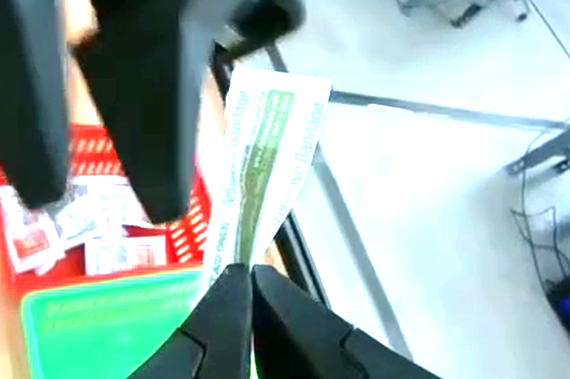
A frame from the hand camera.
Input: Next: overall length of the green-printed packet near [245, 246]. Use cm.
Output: approx. 4.1 centimeters
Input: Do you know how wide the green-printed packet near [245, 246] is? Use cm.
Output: approx. 1.8 centimeters
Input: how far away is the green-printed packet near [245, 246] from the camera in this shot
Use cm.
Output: approx. 11.0 centimeters
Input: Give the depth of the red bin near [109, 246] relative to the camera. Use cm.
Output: approx. 36.5 centimeters
